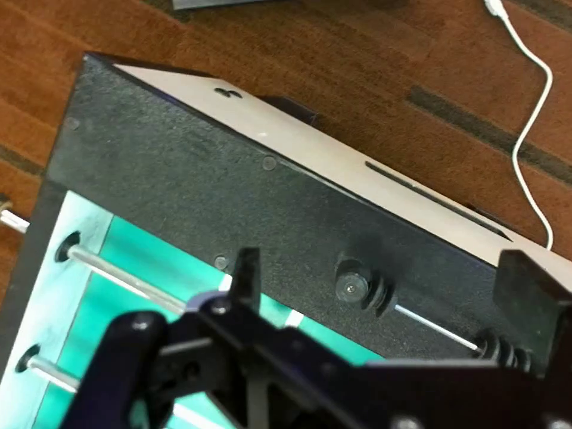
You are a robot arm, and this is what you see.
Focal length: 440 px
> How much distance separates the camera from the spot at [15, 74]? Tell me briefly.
Somewhere near 1.299 metres.
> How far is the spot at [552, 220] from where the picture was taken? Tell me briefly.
Maybe 1.189 metres.
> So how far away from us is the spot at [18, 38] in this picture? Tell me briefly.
Somewhere near 1.274 metres.
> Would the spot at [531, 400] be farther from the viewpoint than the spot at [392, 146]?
no
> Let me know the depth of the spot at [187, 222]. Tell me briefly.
Estimated at 0.378 metres.
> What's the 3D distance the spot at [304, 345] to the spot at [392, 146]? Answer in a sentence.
That's roughly 1.166 metres.
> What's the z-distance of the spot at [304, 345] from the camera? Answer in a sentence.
The camera is 0.093 metres from the spot at [304, 345].
